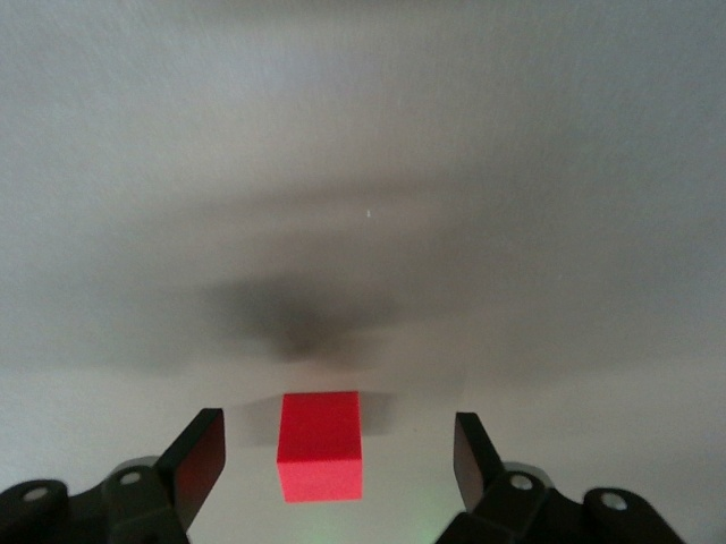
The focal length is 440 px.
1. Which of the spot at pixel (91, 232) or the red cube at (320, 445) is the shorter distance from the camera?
The spot at pixel (91, 232)
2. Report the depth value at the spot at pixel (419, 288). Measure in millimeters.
Around 163 mm
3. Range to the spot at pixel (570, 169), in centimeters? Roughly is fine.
Around 14 cm
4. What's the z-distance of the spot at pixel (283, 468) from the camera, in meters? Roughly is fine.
Around 0.18 m
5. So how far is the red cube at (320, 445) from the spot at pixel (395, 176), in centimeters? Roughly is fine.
Around 12 cm
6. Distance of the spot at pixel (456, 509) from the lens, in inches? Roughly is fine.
Around 11 in
